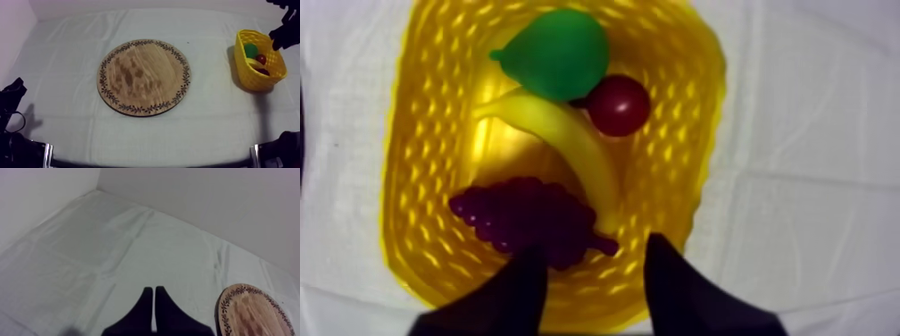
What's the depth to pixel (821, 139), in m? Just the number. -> 0.313
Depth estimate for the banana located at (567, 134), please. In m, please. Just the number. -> 0.241
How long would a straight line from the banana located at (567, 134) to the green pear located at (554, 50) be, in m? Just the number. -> 0.060
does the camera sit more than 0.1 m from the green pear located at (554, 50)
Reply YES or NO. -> YES
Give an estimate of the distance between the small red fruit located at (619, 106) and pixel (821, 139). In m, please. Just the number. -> 0.227
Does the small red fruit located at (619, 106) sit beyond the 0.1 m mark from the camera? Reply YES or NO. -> YES
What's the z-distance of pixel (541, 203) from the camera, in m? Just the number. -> 0.231
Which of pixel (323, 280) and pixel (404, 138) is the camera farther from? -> pixel (323, 280)
